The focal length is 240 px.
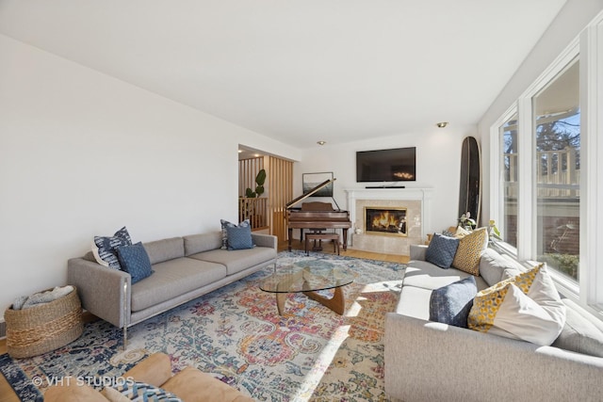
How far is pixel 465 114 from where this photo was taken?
3.91 metres

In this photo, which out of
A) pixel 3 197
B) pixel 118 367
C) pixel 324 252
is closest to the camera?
pixel 118 367

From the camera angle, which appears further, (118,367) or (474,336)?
(118,367)

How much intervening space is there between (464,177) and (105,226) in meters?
5.61

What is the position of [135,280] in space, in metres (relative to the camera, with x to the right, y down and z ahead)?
(-1.52, 0.72, 2.19)

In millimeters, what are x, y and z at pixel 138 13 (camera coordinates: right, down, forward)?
(-1190, -1364, 1741)

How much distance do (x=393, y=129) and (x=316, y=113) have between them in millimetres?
1850

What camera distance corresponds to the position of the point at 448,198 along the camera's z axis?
4.81 metres

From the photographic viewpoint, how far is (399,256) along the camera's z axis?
4.95m

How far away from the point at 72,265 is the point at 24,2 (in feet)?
6.84

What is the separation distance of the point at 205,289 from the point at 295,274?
990mm

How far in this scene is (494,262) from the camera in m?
2.18

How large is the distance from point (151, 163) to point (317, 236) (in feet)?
10.8

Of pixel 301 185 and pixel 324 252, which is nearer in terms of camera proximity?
pixel 324 252

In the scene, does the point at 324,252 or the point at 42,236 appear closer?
the point at 42,236

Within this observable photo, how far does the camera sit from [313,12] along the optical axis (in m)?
1.72

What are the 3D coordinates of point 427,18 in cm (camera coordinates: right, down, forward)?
(93, -135, 177)

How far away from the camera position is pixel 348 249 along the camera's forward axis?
552cm

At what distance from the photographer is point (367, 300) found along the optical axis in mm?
2785

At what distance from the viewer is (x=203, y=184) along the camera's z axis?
3.80m

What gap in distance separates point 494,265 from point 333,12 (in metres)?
2.47

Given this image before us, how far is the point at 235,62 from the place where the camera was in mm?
2371

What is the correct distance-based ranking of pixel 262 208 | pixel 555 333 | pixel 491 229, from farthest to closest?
1. pixel 262 208
2. pixel 491 229
3. pixel 555 333
